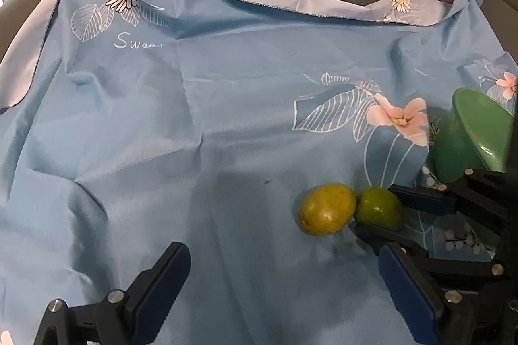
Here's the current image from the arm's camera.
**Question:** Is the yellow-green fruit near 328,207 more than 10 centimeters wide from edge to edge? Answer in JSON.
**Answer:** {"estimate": false}

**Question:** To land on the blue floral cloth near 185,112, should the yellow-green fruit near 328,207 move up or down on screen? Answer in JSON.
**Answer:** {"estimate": "up"}

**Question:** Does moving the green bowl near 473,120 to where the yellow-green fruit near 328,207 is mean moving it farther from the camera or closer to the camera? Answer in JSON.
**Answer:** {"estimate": "closer"}

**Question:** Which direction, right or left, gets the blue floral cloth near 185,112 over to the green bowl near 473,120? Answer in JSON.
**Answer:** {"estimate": "right"}

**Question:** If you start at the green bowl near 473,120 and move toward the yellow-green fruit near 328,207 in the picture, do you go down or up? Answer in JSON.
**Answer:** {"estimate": "down"}

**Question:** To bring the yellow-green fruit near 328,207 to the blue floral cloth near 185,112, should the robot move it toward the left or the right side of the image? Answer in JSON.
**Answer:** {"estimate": "left"}

